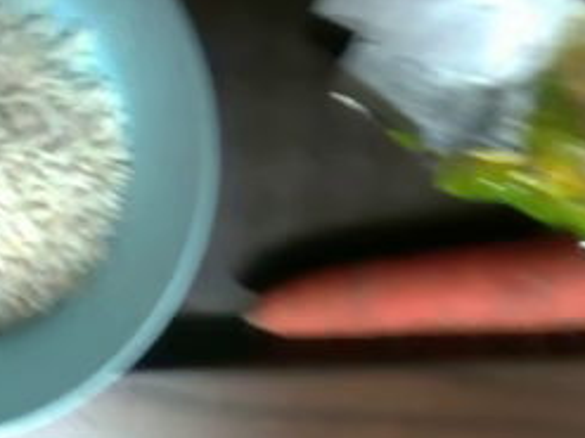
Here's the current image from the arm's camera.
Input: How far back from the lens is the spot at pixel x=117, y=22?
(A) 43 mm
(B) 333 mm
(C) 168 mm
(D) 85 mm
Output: C
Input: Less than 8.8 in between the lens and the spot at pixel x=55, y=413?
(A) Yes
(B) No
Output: A
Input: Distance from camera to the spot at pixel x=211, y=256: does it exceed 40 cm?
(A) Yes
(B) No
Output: B
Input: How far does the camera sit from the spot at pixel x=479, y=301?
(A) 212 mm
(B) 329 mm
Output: A
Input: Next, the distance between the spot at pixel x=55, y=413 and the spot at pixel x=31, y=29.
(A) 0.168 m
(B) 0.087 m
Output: B
